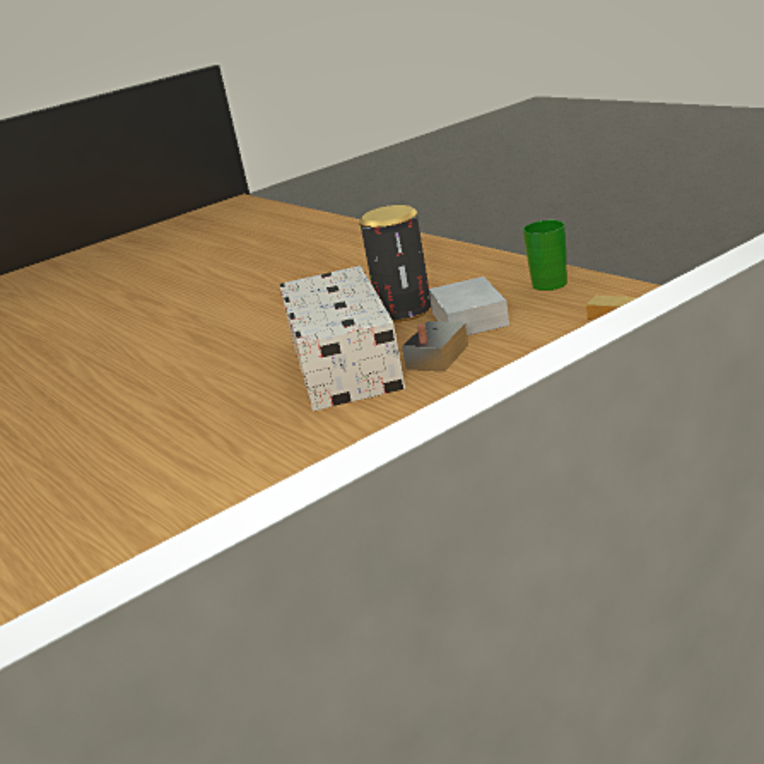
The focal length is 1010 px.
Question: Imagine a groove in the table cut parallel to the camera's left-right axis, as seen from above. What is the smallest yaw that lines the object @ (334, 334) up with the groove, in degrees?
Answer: 79 deg

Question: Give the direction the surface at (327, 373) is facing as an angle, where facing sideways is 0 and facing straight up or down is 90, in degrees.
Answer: 0 deg

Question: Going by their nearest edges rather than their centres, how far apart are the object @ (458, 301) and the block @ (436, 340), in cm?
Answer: 1.2 centimetres

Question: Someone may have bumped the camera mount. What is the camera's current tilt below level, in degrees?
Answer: 25 deg

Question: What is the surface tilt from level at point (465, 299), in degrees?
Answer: 1 deg

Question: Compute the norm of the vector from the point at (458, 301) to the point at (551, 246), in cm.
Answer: 13.5 centimetres

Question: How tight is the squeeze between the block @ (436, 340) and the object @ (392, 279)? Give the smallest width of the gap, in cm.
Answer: 7.7 centimetres

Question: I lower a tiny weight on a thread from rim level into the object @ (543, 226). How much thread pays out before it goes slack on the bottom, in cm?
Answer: 6.7 centimetres

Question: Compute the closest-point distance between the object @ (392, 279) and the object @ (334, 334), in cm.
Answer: 1.3 centimetres

